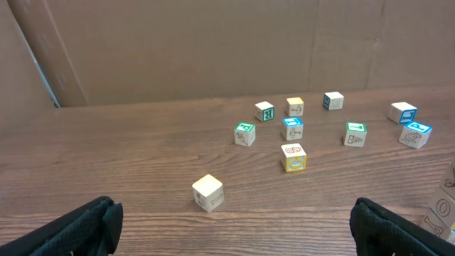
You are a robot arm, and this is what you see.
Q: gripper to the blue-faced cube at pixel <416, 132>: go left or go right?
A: Easy: right.
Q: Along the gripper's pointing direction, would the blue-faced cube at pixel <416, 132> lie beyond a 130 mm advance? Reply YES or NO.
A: YES
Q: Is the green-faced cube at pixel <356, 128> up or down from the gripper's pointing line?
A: Move the gripper down.
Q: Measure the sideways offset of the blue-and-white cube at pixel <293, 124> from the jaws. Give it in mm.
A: 117 mm to the right.
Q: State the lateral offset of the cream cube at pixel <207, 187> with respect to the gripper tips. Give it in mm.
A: It's 26 mm to the left.
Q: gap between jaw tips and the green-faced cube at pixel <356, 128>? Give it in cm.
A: Something like 36.3 cm.
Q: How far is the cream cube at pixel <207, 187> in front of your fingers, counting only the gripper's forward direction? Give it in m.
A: Estimated 0.163 m.
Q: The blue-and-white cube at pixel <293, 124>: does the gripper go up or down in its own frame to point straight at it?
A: Go down.
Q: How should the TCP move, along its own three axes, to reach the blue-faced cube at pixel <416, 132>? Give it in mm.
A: Go 302 mm to the right, 95 mm down and 257 mm forward.
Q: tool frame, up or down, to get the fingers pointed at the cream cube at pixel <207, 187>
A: In gripper coordinates, the vertical direction toward the cream cube at pixel <207, 187> is down.
